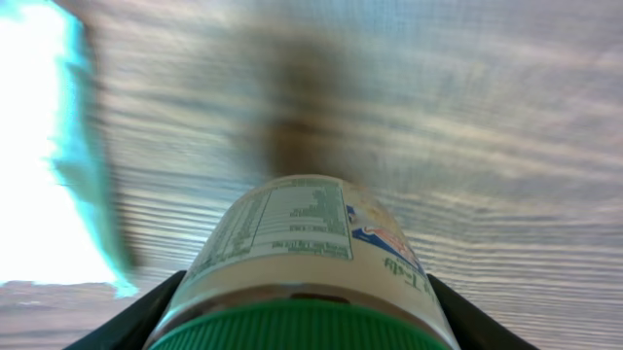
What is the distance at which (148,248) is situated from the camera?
16.0 cm

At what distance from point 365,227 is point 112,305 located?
0.543ft

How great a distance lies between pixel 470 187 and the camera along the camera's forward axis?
14.6 cm

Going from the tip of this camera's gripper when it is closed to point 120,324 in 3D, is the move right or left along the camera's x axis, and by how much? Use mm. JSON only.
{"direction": "left", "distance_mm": 37}

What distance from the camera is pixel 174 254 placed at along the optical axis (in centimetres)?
16.1

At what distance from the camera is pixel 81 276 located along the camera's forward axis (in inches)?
6.57

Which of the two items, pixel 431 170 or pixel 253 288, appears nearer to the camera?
pixel 253 288

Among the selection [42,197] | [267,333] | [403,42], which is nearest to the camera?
[267,333]

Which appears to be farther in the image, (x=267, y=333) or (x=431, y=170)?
(x=431, y=170)

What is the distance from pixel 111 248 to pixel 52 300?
54 mm

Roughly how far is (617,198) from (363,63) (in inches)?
5.37

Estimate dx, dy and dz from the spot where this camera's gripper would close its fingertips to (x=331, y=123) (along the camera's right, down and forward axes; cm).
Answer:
(1.0, -5.6, 4.2)

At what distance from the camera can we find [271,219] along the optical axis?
0.264 feet

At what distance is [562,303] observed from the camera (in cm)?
16.8

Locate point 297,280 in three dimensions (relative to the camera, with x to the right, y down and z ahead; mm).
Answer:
(-2, 21, 61)

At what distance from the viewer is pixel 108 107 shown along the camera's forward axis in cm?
13.5

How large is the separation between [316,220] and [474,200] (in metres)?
0.10

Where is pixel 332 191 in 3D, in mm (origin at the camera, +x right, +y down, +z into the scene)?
(7, 5, 94)

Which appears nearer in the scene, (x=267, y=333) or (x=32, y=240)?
(x=267, y=333)

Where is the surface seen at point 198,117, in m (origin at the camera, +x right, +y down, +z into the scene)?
(-0.048, -0.024, 0.136)

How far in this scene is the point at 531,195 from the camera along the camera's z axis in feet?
0.48

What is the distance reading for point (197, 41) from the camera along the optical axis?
12.6cm

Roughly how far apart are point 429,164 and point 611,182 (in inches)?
3.36

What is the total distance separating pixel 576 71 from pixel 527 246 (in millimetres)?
83

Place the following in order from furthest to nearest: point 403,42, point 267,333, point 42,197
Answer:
point 42,197 > point 403,42 > point 267,333

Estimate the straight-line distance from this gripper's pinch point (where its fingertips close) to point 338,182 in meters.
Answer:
0.04

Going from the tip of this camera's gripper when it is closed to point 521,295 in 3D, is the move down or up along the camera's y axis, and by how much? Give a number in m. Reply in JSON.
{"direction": "down", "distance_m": 0.030}
